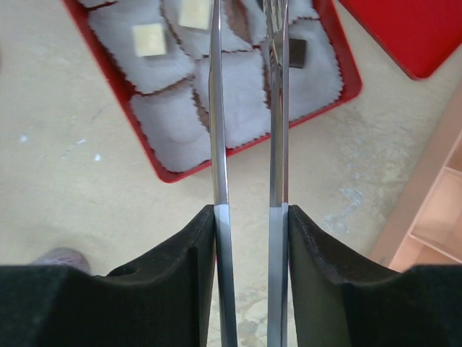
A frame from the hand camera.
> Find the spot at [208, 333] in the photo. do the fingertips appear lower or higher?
Higher.
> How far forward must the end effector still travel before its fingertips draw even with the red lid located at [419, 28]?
24.7 centimeters.
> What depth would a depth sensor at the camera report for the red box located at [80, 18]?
26.1 centimeters.
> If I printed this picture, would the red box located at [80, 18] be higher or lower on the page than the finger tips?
Higher.
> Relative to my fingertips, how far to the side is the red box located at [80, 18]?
14.6 centimeters left.
